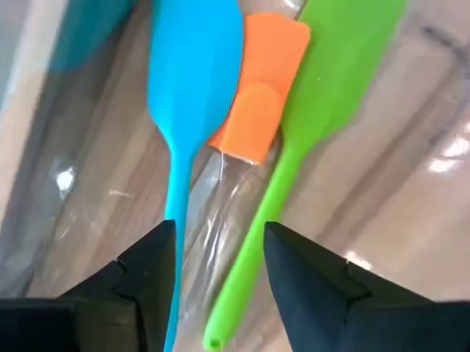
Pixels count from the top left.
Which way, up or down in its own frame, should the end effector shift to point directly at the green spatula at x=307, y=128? up
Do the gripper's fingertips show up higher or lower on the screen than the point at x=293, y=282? higher
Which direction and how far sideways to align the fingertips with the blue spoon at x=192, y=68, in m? 0.010 metres to the left
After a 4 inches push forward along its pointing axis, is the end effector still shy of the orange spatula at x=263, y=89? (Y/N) N
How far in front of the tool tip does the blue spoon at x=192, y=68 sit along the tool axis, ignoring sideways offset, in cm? 4.6 centimetres
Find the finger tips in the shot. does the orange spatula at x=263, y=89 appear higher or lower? higher
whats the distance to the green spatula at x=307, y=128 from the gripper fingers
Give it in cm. 6.6 centimetres
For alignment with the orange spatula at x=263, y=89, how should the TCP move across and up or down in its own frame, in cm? 1.9 centimetres to the right; 4.5 centimetres up
